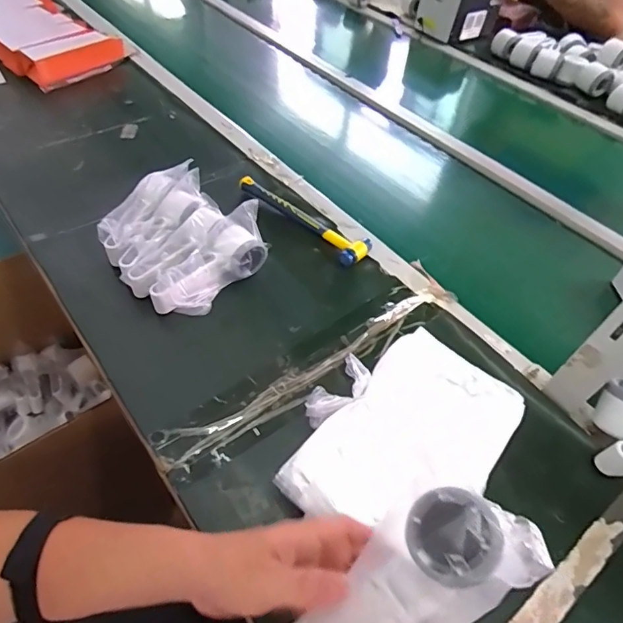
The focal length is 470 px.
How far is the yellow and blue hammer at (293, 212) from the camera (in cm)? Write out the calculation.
Edges: (239, 184), (368, 252)
True size across the line of sight: about 23.1 cm
Apparent size = sqrt((368 - 239)^2 + (252 - 184)^2) = 146 px
Distance = focal length * true size / apparent size = 470 * 23.1 / 146 = 74.4 cm
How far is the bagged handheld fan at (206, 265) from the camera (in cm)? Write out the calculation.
Edges: (152, 302), (258, 202)
True size across the line of sight: about 19.5 cm
Apparent size = sqrt((258 - 152)^2 + (302 - 202)^2) = 146 px
Distance = focal length * true size / apparent size = 470 * 19.5 / 146 = 62.8 cm
